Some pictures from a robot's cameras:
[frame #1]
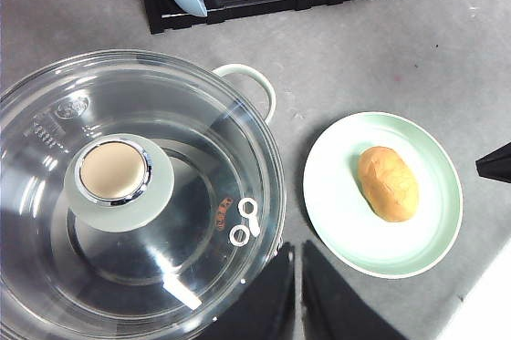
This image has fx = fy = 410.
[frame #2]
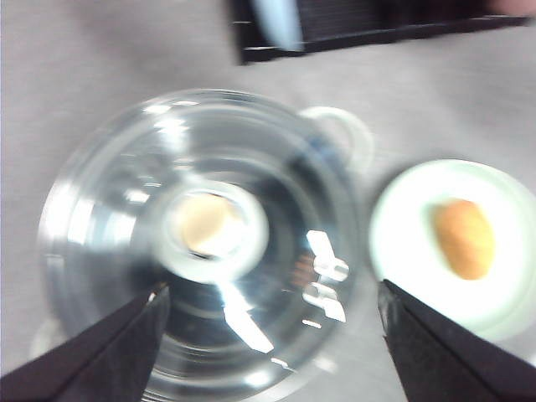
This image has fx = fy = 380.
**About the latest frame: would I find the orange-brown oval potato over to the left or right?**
right

